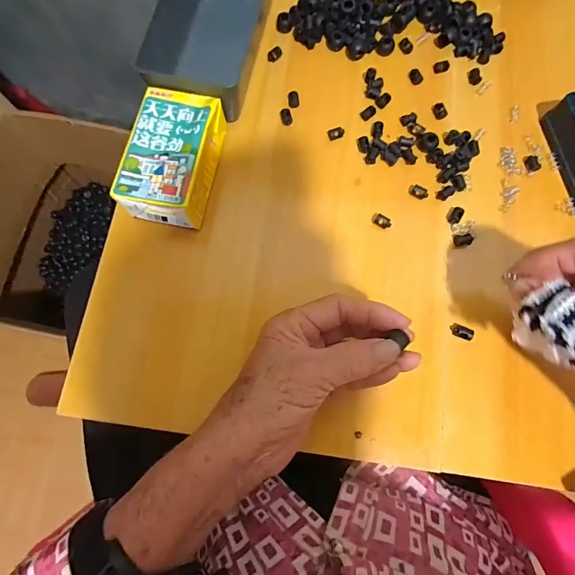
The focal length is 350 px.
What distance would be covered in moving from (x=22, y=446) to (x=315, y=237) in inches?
31.28

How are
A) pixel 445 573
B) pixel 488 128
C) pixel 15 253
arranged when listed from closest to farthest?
pixel 445 573, pixel 488 128, pixel 15 253

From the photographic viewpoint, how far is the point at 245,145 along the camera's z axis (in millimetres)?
338

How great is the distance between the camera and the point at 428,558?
9.73 inches

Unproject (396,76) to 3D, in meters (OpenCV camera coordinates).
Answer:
(0.108, -0.209, 0.351)

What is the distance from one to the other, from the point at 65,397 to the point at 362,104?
367 millimetres

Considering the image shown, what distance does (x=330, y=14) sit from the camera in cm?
35.8

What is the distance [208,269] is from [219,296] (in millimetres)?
26

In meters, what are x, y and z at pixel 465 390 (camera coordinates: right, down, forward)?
(0.141, 0.082, 0.281)

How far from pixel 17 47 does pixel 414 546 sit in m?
1.067

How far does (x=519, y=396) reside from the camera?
28.1 cm

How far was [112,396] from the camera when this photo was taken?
27.5cm

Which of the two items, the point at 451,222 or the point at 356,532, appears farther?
the point at 451,222

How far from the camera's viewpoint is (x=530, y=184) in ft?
1.069

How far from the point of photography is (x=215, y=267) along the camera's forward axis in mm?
304

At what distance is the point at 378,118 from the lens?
1.119 ft

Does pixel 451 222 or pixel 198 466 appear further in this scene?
pixel 451 222

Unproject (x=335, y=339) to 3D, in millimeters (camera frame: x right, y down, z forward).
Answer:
(35, 38, 254)

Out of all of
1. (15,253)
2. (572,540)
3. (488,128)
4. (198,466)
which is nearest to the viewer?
(198,466)

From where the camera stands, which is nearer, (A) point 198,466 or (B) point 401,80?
(A) point 198,466

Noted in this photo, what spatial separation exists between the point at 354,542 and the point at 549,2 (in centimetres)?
56.6

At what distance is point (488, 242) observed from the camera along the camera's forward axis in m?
0.311

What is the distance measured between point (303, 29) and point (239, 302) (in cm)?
28.6
